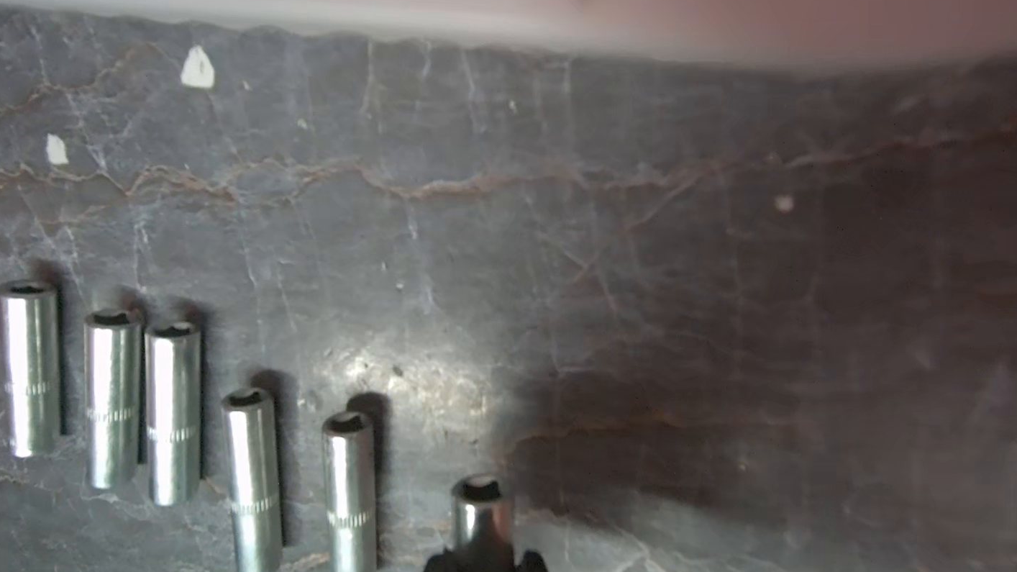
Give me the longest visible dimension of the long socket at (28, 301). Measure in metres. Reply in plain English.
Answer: I'd say 0.048 meters.
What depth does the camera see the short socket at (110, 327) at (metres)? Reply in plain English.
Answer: It's roughly 0.122 meters from the lens.
